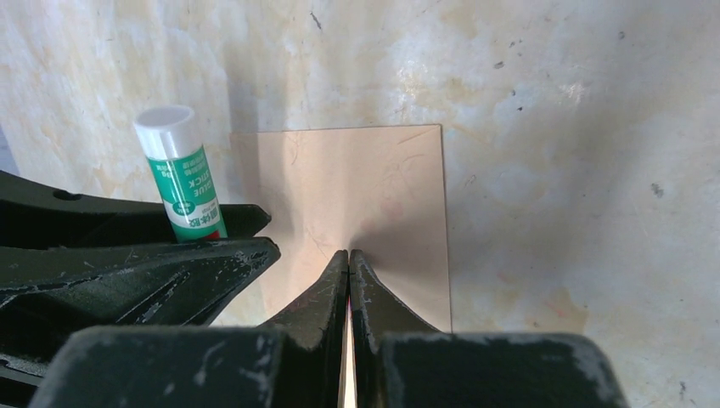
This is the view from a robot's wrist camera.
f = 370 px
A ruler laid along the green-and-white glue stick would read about 5.1cm.
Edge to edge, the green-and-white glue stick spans 1.8cm.
